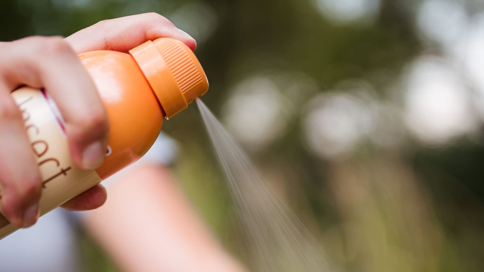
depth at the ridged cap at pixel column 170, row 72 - 174 millimetres
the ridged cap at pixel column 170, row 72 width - 33 millimetres
